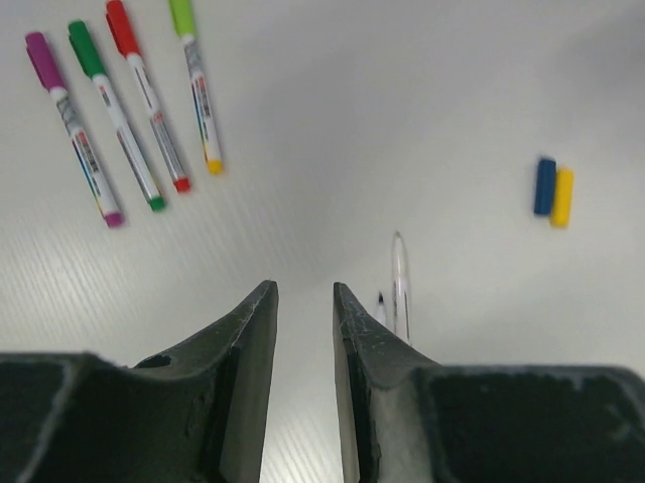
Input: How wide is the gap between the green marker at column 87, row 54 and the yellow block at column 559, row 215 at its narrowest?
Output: About 268 mm
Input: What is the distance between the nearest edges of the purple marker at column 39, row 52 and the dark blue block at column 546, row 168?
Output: About 282 mm
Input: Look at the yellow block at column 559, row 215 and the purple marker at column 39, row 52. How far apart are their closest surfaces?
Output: About 294 mm
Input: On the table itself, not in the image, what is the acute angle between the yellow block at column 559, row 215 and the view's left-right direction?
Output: About 82°
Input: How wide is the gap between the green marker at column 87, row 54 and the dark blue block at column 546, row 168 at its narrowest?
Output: About 256 mm
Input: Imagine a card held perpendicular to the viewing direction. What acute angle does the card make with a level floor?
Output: About 9°
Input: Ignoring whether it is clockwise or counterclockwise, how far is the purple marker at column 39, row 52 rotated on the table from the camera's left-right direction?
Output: About 65°
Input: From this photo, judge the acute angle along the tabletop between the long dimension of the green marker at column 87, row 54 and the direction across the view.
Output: About 64°
